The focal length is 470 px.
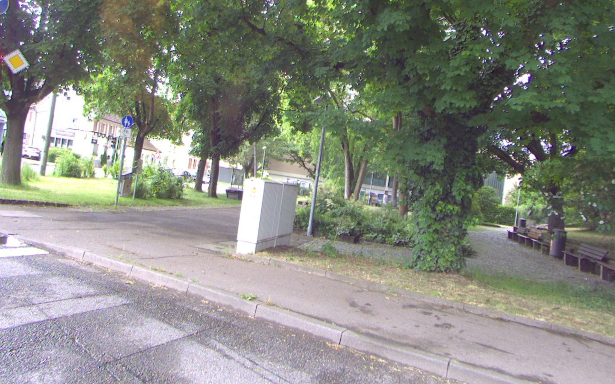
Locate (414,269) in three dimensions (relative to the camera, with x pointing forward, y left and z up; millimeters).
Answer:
(8995, -2011, -1393)

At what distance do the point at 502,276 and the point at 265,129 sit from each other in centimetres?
1938

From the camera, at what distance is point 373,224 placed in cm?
1696

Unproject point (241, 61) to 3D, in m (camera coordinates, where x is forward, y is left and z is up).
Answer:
(13.48, 1.93, 3.67)

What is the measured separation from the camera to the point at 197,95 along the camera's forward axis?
21231 millimetres

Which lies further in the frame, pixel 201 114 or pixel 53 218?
pixel 201 114

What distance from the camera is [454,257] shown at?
28.1 feet

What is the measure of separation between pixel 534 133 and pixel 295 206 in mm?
4903

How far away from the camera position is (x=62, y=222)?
9.81 metres

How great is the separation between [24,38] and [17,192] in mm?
4541

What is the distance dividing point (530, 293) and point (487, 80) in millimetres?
3680

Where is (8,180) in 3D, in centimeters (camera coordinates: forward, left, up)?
(1503, 988, 35)

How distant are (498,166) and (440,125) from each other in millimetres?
28033

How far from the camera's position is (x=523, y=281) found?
10.0m

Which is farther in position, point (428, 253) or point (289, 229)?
point (289, 229)

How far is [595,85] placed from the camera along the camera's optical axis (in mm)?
6512

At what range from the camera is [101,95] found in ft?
83.9

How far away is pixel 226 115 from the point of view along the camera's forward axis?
25.2 m

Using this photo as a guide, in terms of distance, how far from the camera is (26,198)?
1214 cm

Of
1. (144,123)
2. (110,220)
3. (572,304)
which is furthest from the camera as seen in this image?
(144,123)

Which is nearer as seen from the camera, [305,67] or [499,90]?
[499,90]

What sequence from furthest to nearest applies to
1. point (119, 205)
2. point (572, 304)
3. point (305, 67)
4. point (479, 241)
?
point (479, 241) > point (119, 205) > point (305, 67) > point (572, 304)

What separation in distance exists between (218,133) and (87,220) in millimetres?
16635
